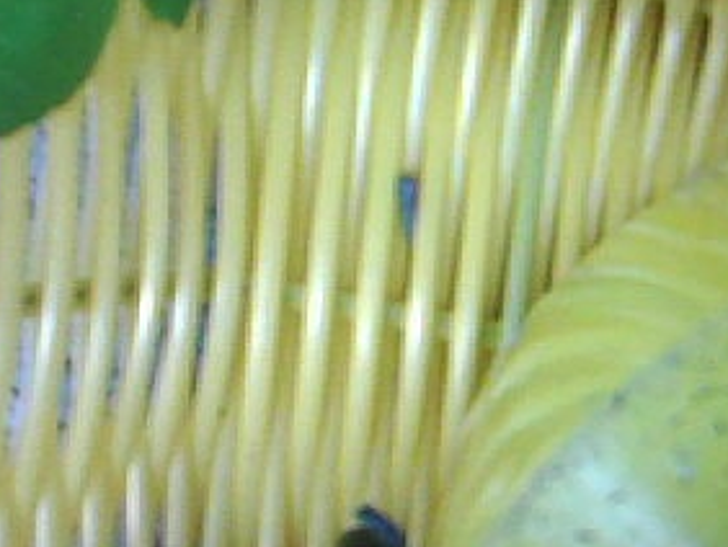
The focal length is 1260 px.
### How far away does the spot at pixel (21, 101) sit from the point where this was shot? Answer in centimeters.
Estimated at 12.1 centimeters.

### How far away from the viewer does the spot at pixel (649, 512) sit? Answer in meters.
I'd say 0.071 meters.

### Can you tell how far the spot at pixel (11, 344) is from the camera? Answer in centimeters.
Around 12.6 centimeters.

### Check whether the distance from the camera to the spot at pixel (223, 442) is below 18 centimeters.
yes

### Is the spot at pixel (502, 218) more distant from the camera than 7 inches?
no

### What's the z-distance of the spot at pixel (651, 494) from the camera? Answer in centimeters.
Close to 7.1 centimeters.

